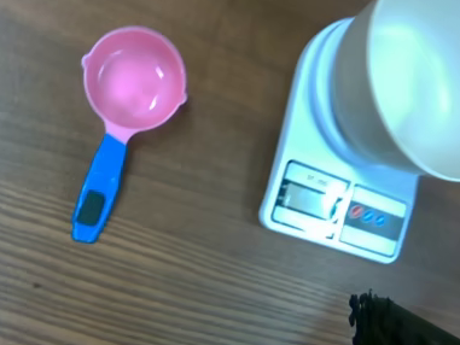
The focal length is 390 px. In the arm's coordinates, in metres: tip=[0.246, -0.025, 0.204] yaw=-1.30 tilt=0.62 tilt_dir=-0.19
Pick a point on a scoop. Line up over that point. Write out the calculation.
Scoop: pixel (134, 62)
Spot straight below the gripper: (96, 243)
Gap right in the image ~ 0.025 m
Gap up in the image ~ 0.142 m
Image right, in the arm's axes = (cos(yaw), sin(yaw)) = (cos(-1.30), sin(-1.30)) = (0.267, -0.964)
Image up, in the arm's axes = (-sin(yaw), cos(yaw)) = (0.964, 0.267)
Move = gap right * image right + gap up * image up = 0.025 * (0.267, -0.964) + 0.142 * (0.964, 0.267) = (0.144, 0.014) m
Goal = tip + move = (0.246, -0.025) + (0.144, 0.014) = (0.390, -0.011) m
Length of the move = sqrt(0.144**2 + 0.014**2) = 0.145 m
Lined up before the move (within 0.02 m)? 0.145 >= 0.02, so no
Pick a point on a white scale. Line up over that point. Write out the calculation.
White scale: pixel (338, 203)
Spot straight below the gripper: (96, 243)
Gap right in the image ~ 0.211 m
Gap up in the image ~ 0.033 m
Image right, in the arm's axes = (cos(yaw), sin(yaw)) = (cos(-1.30), sin(-1.30)) = (0.267, -0.964)
Image up, in the arm's axes = (-sin(yaw), cos(yaw)) = (0.964, 0.267)
Move = gap right * image right + gap up * image up = 0.211 * (0.267, -0.964) + 0.033 * (0.964, 0.267) = (0.088, -0.195) m
Goal = tip + move = (0.246, -0.025) + (0.088, -0.195) = (0.334, -0.220) m
Length of the move = sqrt(0.088**2 + (-0.195)**2) = 0.214 m
Lined up before the move (within 0.02 m)? 0.214 >= 0.02, so no
